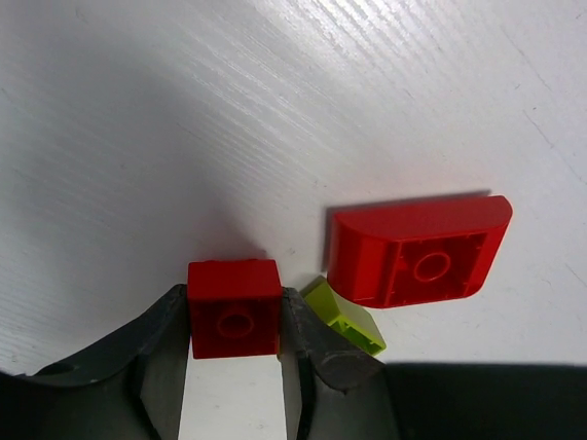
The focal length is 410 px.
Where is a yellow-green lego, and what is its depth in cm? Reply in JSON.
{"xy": [345, 318], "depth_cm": 14.8}
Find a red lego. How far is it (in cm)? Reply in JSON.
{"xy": [416, 252], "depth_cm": 13.7}
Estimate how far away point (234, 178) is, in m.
0.133
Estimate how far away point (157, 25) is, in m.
0.103
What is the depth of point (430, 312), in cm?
18.7
